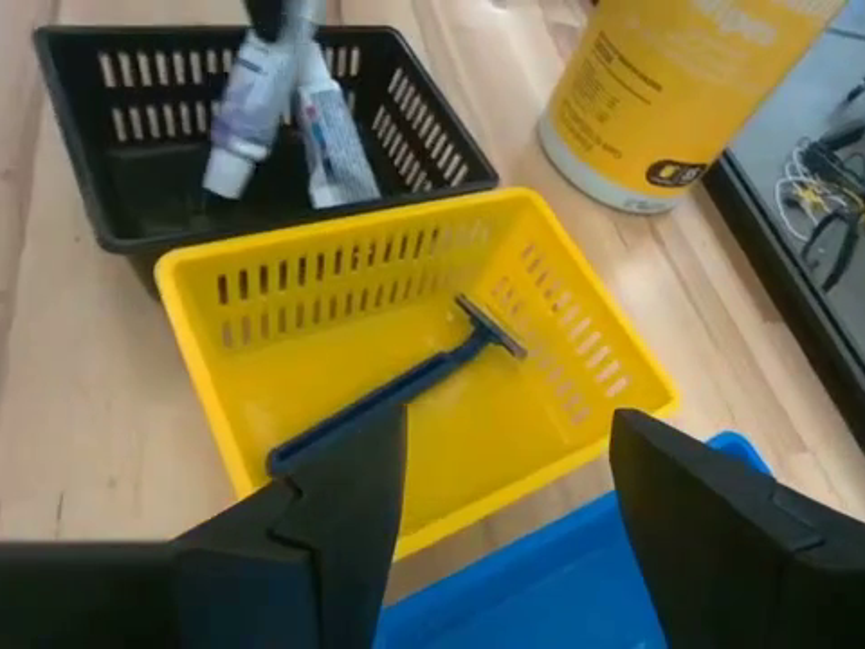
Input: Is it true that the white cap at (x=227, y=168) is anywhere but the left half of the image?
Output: no
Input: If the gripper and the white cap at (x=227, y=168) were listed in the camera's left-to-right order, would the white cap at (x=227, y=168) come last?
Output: no
